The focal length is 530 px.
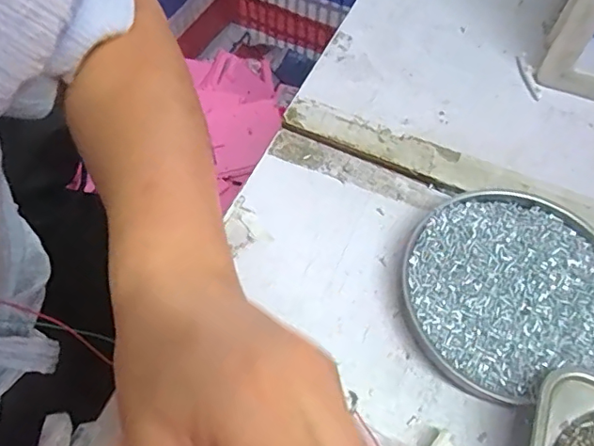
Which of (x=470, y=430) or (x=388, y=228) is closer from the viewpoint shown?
(x=470, y=430)

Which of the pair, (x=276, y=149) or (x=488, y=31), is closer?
(x=276, y=149)

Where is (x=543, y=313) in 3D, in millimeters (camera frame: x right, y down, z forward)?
(147, 54, 313)

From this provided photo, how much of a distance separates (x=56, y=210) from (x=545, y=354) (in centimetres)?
41.1

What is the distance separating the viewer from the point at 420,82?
42.8cm

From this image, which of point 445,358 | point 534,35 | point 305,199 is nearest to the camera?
point 445,358

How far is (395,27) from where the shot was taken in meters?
0.46

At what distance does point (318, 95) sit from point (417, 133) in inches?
3.24

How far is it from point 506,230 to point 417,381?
0.11 metres

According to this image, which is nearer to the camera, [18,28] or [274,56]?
[18,28]

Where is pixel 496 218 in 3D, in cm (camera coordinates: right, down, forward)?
(13.0, -0.3, 34.4)

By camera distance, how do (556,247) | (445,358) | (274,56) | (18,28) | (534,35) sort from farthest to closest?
(274,56), (534,35), (556,247), (445,358), (18,28)

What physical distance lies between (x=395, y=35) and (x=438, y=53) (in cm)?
4.0

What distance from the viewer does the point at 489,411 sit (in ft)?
0.99

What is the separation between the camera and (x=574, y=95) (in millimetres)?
424

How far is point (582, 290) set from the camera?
31.7cm

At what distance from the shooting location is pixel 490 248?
0.33m

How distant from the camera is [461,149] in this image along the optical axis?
390mm

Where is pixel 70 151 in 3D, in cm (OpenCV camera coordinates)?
(-20.0, -6.2, 46.7)

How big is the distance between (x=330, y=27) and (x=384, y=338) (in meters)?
1.08

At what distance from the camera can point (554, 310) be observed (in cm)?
31.3

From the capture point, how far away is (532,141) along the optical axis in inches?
15.63

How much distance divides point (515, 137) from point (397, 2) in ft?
0.58
